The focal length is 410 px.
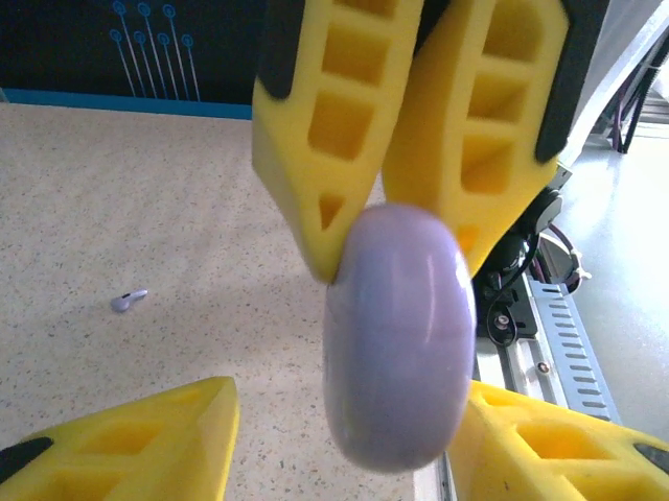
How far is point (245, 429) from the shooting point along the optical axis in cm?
31.3

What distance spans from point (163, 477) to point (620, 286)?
0.50 m

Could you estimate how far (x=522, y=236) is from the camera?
1.207ft

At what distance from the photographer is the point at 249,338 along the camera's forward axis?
1.206 feet

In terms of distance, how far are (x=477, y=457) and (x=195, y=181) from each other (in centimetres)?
50.8

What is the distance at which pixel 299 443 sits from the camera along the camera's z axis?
0.31 m

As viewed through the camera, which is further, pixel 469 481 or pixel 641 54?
pixel 641 54

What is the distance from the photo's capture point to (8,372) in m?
0.34

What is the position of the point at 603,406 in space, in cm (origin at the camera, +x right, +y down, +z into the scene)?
(22.5, 13.1, 33.6)

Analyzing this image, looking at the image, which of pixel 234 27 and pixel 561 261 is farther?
pixel 234 27

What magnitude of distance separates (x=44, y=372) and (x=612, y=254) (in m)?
0.58

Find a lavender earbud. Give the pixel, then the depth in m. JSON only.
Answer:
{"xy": [130, 300], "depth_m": 0.386}

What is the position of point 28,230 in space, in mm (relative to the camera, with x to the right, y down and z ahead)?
(-341, -22, 449)

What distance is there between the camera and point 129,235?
450 mm

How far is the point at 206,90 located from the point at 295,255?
0.39 meters

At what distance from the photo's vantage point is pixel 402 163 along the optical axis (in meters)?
0.08

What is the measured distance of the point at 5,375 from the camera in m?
0.34

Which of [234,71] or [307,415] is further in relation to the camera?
[234,71]
